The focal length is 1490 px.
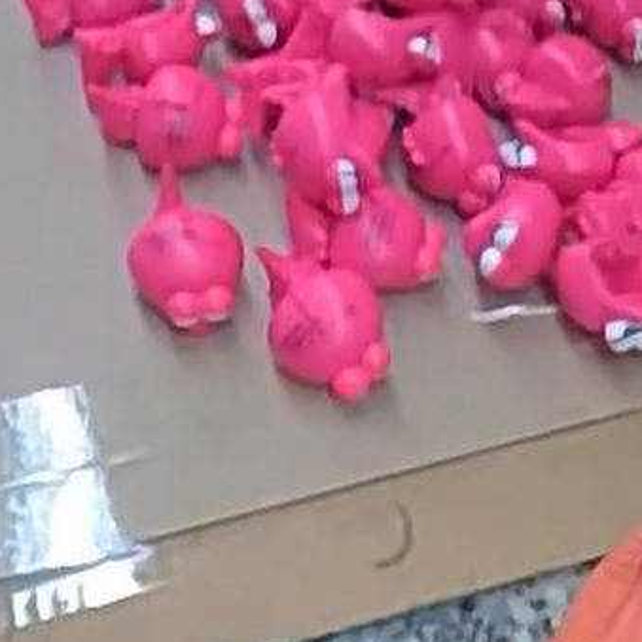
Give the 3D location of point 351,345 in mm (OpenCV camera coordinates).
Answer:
(7, 5, 328)

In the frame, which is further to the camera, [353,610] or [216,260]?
[216,260]

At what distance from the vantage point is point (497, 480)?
328 millimetres

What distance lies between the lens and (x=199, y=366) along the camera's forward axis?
0.349 meters

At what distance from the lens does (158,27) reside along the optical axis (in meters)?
0.385

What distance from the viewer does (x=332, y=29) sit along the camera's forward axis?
364 mm

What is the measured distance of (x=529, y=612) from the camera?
0.316 metres

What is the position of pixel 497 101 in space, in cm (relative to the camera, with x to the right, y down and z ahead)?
(4.6, -5.7, 38.4)

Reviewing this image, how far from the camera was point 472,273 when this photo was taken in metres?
0.354

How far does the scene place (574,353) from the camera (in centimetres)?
34.8

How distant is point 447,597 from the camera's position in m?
0.315

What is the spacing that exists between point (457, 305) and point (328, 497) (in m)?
0.059

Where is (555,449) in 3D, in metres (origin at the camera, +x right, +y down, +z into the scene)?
(0.052, 0.028, 0.332)

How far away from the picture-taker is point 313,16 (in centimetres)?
37.2

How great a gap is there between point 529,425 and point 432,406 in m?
0.022

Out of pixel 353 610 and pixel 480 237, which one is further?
pixel 480 237

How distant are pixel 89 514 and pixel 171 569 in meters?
0.021

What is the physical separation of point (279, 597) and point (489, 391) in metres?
0.069

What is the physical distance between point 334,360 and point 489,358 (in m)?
0.041

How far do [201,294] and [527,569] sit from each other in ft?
0.306
